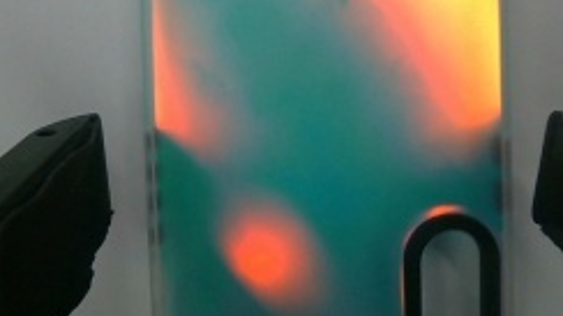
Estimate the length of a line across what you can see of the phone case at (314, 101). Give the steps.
True size: about 7.9 cm
Edge pixels: (151, 105), (500, 97)
Size in the image = sqrt((500 - 151)^2 + (105 - 97)^2) = 349 px
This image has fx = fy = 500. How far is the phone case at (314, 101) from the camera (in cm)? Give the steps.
Depth = focal length * true size / size in the image = 500 * 7.9 / 349 = 11.3 cm
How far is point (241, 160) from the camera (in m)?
0.101
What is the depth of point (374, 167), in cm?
9.8
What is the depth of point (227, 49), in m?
0.114
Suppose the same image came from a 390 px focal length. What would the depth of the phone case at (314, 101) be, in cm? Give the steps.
Depth = focal length * true size / size in the image = 390 * 7.9 / 349 = 8.8 cm
